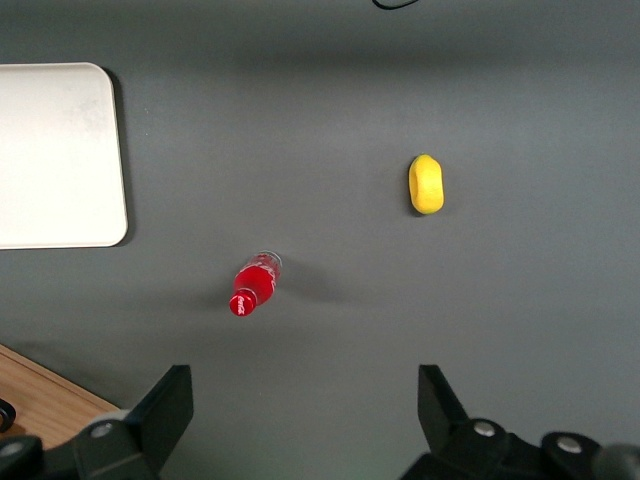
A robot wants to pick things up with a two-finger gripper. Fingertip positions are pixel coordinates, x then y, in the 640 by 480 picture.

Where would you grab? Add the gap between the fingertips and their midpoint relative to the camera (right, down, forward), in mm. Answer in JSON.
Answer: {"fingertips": [[400, 198], [447, 172]], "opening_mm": 79, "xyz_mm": [147, -81, 572]}

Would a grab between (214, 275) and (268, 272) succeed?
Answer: No

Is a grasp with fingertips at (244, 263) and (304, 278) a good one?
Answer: No

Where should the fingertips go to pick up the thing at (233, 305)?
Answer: [[220, 288], [274, 300]]

